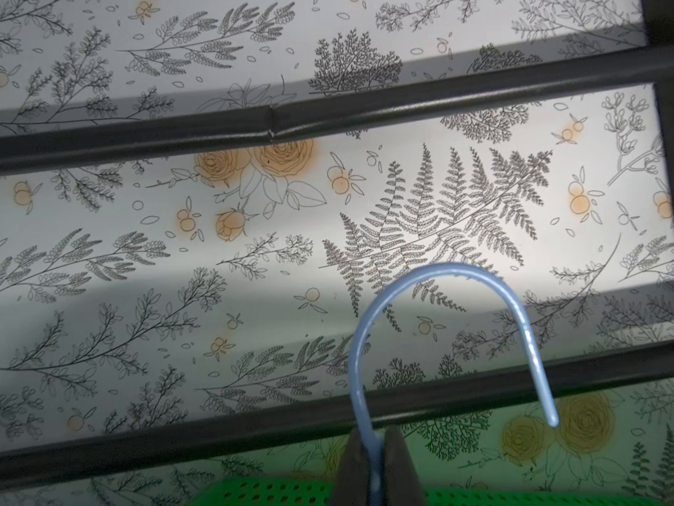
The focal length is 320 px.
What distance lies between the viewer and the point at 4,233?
21.8 centimetres

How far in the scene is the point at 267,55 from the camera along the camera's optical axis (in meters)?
0.21

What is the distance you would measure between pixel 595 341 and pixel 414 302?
119mm

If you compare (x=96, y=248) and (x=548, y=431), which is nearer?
(x=548, y=431)

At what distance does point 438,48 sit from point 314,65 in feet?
0.27

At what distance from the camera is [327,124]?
0.18 m

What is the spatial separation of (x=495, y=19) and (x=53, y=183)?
0.970 feet

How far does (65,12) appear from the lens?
222mm

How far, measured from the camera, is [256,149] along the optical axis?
20.9 cm

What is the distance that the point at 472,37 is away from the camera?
20.2 centimetres

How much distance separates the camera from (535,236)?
19.2 centimetres

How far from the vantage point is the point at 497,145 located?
0.648 feet

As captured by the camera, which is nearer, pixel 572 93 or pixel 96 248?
pixel 572 93

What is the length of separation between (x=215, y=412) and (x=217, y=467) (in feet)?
0.10

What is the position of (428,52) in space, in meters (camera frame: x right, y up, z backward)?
(0.060, 0.121, -0.204)

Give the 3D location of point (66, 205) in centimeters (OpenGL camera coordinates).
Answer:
(-16.5, 2.7, -21.6)
